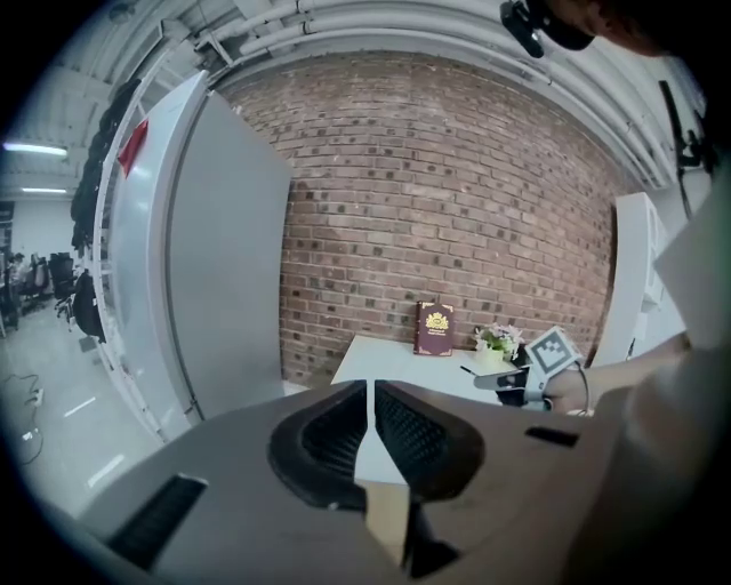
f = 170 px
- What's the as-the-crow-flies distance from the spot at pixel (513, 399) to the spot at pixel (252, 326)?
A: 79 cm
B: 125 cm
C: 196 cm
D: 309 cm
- A
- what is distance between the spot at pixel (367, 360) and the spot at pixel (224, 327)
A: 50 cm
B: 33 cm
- A
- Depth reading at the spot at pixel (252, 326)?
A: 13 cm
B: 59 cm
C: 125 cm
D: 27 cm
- B
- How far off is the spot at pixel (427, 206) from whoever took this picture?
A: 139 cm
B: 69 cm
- B
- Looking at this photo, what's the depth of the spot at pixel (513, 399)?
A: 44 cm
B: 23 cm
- B
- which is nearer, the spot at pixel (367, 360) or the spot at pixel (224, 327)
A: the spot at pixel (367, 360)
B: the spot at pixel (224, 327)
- B
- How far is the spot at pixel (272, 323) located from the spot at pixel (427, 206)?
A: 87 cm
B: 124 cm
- A
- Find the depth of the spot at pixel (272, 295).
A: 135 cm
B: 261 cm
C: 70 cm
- C
